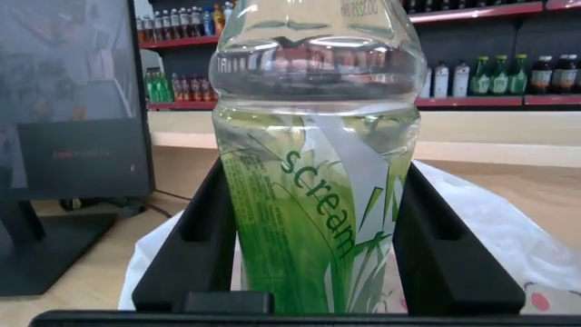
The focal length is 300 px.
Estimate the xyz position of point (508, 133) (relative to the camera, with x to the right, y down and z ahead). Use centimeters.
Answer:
(23.6, -3.2, 31.6)

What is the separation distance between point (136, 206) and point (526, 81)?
1.831 m

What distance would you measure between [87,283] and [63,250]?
10.4cm

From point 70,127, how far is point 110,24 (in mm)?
152

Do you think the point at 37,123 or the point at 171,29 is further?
the point at 171,29

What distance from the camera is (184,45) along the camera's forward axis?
6.172 feet

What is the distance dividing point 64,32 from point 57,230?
352mm

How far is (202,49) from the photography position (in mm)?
1895

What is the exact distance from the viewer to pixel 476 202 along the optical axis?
0.226m

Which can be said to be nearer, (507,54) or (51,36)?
(51,36)

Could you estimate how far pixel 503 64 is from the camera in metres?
1.544

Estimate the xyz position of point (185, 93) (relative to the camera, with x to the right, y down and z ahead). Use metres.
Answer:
(-0.683, -0.457, 1.948)

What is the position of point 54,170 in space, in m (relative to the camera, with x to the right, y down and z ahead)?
(-0.336, 0.011, 0.421)

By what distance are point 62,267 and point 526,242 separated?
57.1 cm

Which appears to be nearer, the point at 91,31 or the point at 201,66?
the point at 91,31

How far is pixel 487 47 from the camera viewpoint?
164.1cm

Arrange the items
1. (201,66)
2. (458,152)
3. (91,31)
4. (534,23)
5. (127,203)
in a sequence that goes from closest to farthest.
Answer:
(458,152) < (91,31) < (127,203) < (534,23) < (201,66)

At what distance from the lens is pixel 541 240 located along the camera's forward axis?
0.683 ft

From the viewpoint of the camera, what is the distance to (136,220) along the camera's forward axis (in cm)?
56.8

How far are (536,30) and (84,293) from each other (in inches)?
83.62

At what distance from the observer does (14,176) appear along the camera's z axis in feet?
1.402

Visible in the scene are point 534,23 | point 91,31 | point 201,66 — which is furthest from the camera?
point 201,66

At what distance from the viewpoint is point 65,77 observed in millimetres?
405
